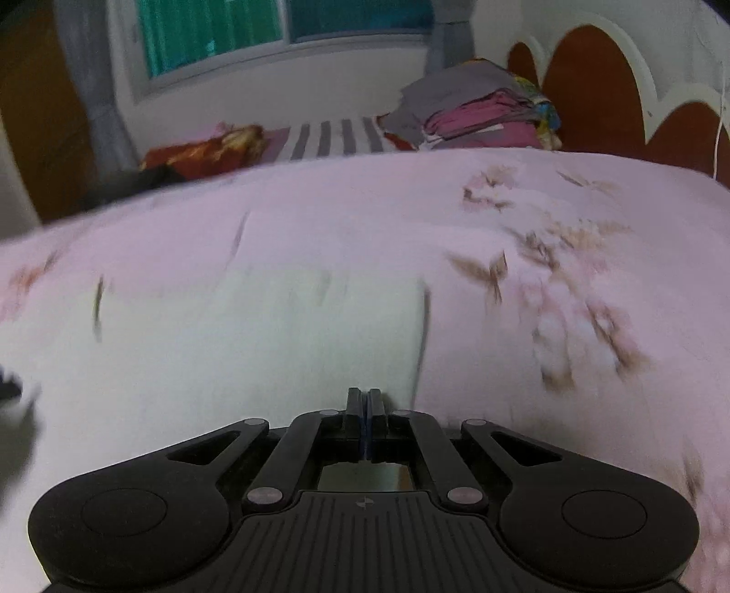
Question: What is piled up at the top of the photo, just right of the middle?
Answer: It is a pile of folded fabric or clothes in grey, pink and other colours.

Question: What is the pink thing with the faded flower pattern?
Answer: A bed sheet

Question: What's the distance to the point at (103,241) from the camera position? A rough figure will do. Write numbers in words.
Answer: Twelve inches

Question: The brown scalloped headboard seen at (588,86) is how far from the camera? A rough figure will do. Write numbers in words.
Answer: Thirty-one inches

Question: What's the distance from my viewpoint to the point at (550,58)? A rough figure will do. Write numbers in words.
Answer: Thirty-seven inches

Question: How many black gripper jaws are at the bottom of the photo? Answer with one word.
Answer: Two

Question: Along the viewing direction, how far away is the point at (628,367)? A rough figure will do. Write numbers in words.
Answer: Six inches

